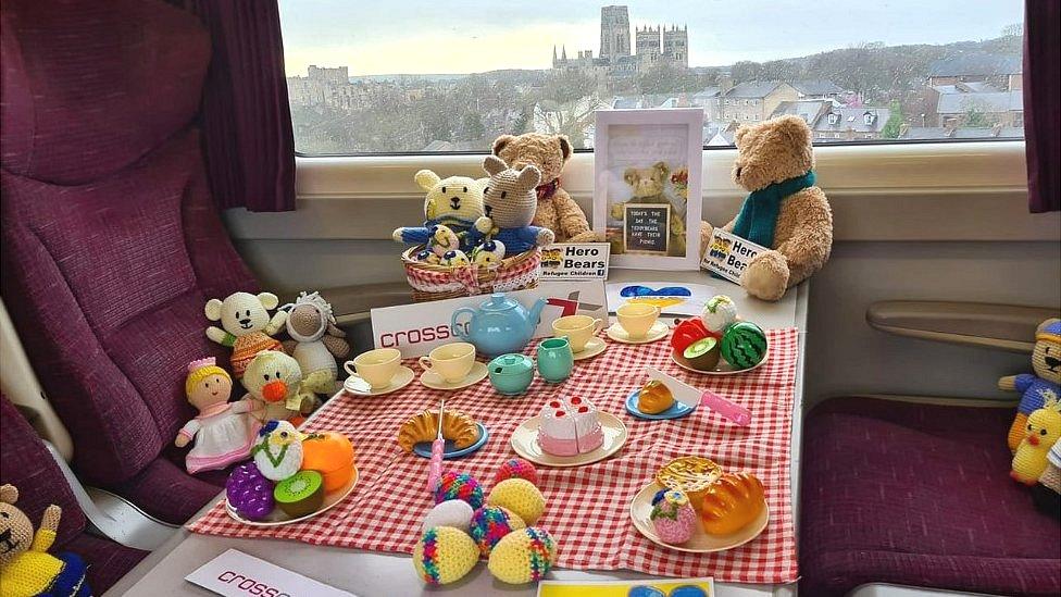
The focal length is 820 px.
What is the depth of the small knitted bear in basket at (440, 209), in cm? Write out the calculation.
Edge pixels: (395, 229), (475, 241)
Physical size ≈ 16.7 cm
Size in pixels = √((475 - 395)² + (241 - 229)²) = 81 px
Distance = focal length × physical size / size in pixels = 820 × 16.7 / 81 = 169.1 cm
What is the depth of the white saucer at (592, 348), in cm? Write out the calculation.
Edge pixels: (574, 360), (602, 338)
Physical size ≈ 6.5 cm
Size in pixels = √((602 - 574)² + (360 - 338)²) = 36 px
Distance = focal length × physical size / size in pixels = 820 × 6.5 / 36 = 148.1 cm
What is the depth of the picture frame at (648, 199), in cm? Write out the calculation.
Edge pixels: (650, 109), (650, 270)
Physical size ≈ 36.9 cm
Size in pixels = 270 - 109 = 161 px
Distance = focal length × physical size / size in pixels = 820 × 36.9 / 161 = 187.9 cm
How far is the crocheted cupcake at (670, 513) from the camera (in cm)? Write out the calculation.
Edge pixels: (673, 488), (673, 545)
Physical size ≈ 6.3 cm
Size in pixels = 545 - 488 = 57 px
Distance = focal length × physical size / size in pixels = 820 × 6.3 / 57 = 90.6 cm
